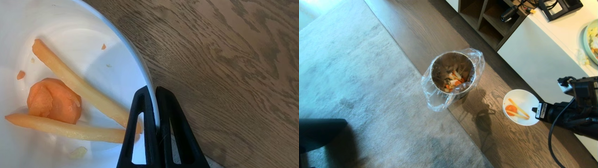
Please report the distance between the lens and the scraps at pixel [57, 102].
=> Approx. 14.5 centimeters
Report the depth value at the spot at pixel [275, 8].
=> Approx. 44.2 centimeters
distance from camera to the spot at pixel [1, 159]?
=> Approx. 13.3 centimeters
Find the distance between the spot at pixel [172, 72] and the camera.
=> Approx. 51.4 centimeters
